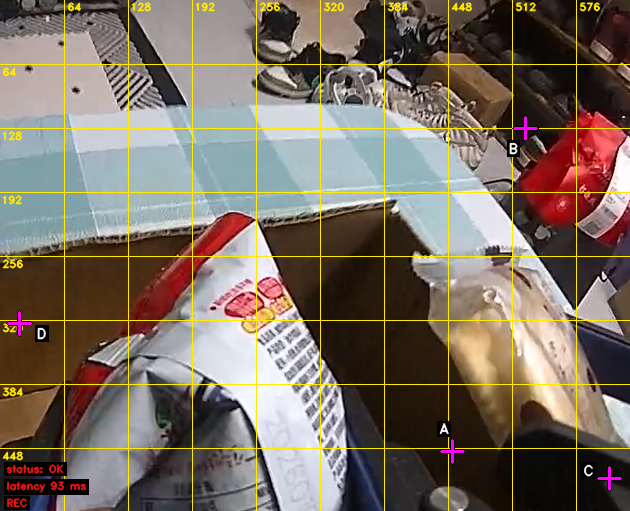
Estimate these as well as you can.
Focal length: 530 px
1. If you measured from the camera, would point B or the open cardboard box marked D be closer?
The open cardboard box marked D
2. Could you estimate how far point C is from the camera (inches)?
3.3 inches
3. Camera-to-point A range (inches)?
8.7 inches
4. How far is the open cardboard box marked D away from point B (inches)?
63.4 inches
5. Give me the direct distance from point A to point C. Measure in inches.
5.7 inches
